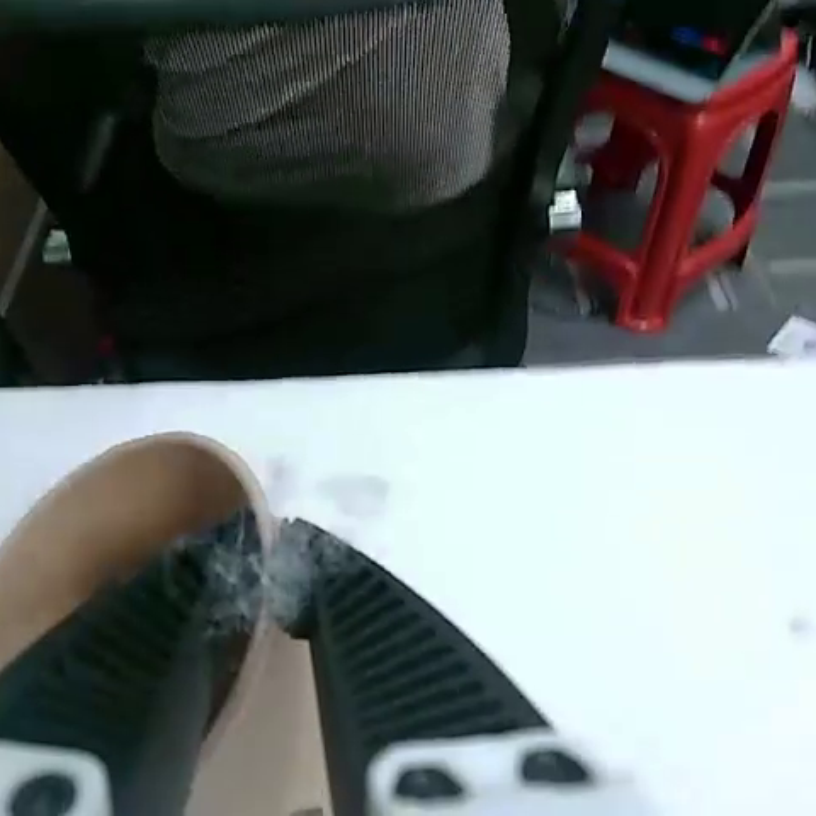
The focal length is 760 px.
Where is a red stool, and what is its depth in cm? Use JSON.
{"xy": [658, 128], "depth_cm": 115.2}
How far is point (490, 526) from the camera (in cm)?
39.2
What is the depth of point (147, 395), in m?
0.47
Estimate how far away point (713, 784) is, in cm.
31.1
